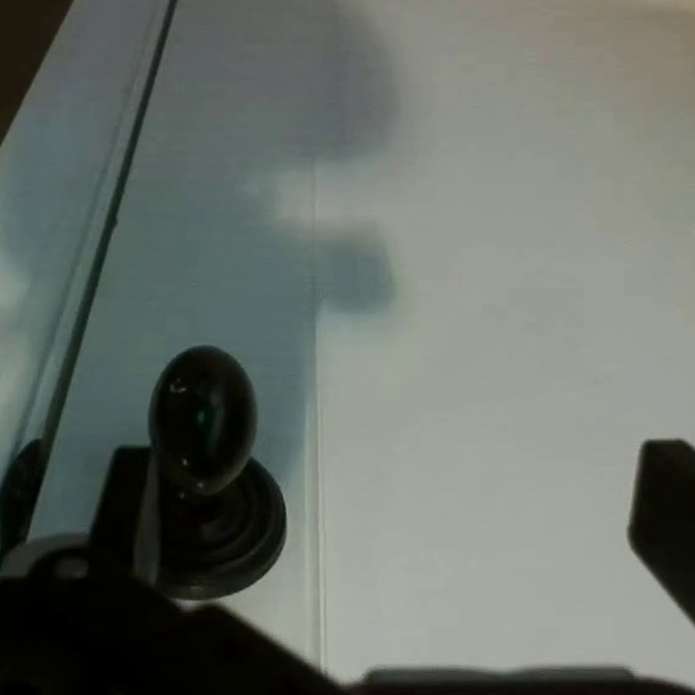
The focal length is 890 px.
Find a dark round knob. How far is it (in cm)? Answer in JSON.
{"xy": [201, 405], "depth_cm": 27.1}
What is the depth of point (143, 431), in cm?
34.7
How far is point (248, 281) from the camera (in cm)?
41.9
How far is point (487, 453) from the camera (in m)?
0.363
